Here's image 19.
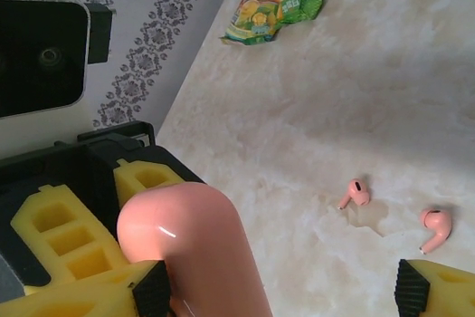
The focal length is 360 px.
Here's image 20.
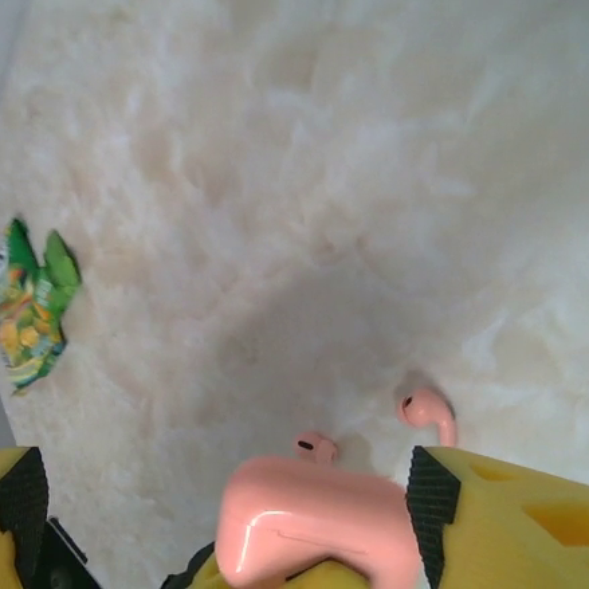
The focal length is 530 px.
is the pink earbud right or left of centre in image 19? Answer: Right.
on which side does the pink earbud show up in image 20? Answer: Right.
